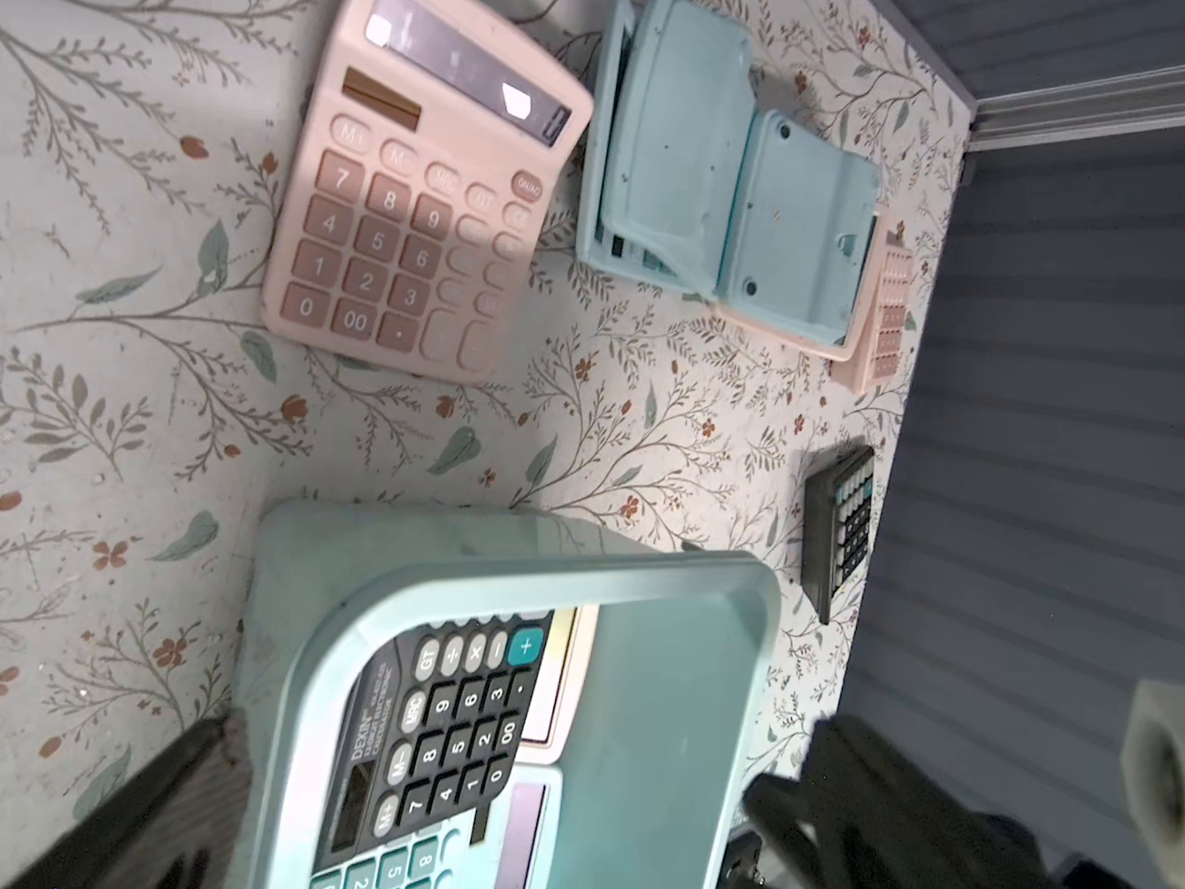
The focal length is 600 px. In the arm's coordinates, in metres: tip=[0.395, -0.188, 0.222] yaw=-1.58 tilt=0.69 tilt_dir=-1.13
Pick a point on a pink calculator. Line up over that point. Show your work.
Pink calculator: at (445, 112)
Going straight down, the gripper lands at: (364, 592)
Offset right in the image ≈ 0.089 m
Offset up in the image ≈ 0.137 m
Image right, in the arm's axes = (cos(yaw), sin(yaw)) = (cos(-1.58), sin(-1.58)) = (-0.009, -1.000)
Image up, in the arm's axes = (-sin(yaw), cos(yaw)) = (1.000, -0.009)
Move = offset right * image right + offset up * image up = 0.089 * (-0.009, -1.000) + 0.137 * (1.000, -0.009) = (0.136, -0.090) m
New position = tip + move = (0.395, -0.188) + (0.136, -0.090) = (0.531, -0.278) m
Distance to move = sqrt(0.136^2 + (-0.090)^2) = 0.163 m
Lined up before the move (within 0.02 m)? 0.163 >= 0.02, so no
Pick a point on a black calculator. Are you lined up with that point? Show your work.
Black calculator: at (434, 717)
Going straight down, the gripper lands at: (364, 592)
Offset right in the image ≈ 0.058 m
Offset up in the image ≈ -0.101 m
Image right, in the arm's axes = (cos(yaw), sin(yaw)) = (cos(-1.58), sin(-1.58)) = (-0.009, -1.000)
Image up, in the arm's axes = (-sin(yaw), cos(yaw)) = (1.000, -0.009)
Move = offset right * image right + offset up * image up = 0.058 * (-0.009, -1.000) + (-0.101) * (1.000, -0.009) = (-0.102, -0.057) m
New position = tip + move = (0.395, -0.188) + (-0.102, -0.057) = (0.293, -0.245) m
Distance to move = sqrt((-0.102)^2 + (-0.057)^2) = 0.117 m
Lined up (within 0.02 m)? 0.117 >= 0.02, so no
